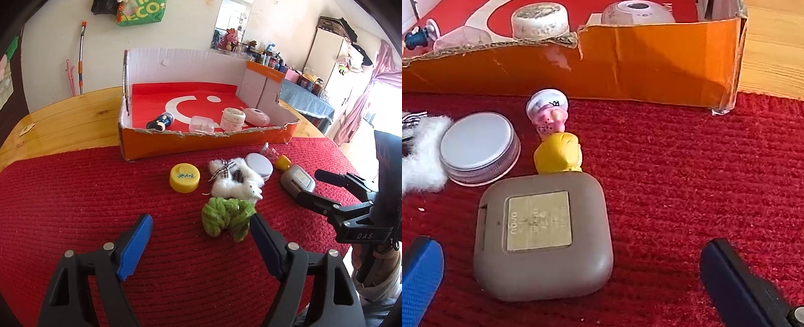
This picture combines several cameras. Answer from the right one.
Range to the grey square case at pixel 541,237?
0.113 m
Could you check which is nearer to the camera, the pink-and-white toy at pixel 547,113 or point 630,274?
Point 630,274
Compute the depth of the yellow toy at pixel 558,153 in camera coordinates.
0.139 m
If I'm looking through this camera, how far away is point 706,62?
0.149 m
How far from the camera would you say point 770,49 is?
0.225 m
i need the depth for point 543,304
0.116 m
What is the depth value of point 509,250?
0.110 m
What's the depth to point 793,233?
0.127 m
